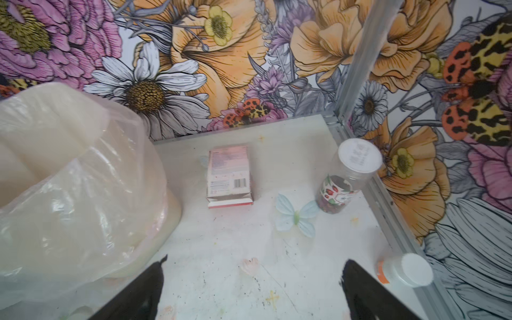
If you scatter-plot the objects' pixel coordinates on matplotlib's default y-up axes without inverting them, which of the orange label at (380, 273) or the dark reddish dried flower tea at (329, 205) is plotted lower?
a) the dark reddish dried flower tea
b) the orange label
a
With sorted(objs, key=lambda o: o.x), would the orange label at (380, 273) appear after or before a detection at the image's centre column?
a) after
b) before
a
